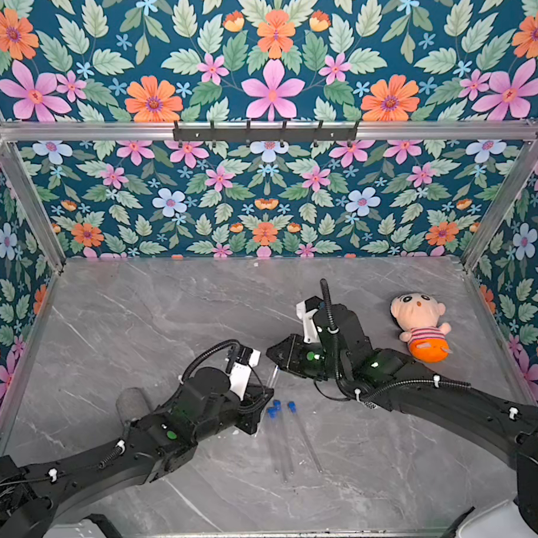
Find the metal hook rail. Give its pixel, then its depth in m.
(212, 134), 0.939 m
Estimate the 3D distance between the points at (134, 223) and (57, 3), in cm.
51.7
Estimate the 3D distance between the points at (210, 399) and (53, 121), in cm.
72.3
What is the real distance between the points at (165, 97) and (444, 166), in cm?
67.2
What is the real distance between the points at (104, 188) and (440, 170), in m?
0.832
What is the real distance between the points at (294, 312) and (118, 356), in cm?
45.0
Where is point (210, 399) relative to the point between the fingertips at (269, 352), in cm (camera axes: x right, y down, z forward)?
-10.1, 4.2, -21.6
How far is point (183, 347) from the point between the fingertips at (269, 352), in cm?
28.5
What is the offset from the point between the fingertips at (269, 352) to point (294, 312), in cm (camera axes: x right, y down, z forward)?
8.1, -6.9, 26.6
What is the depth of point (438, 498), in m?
0.830
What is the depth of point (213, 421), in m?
0.685
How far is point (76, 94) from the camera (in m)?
0.902
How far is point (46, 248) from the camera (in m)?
1.199
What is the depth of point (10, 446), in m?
0.902
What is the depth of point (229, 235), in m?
1.201
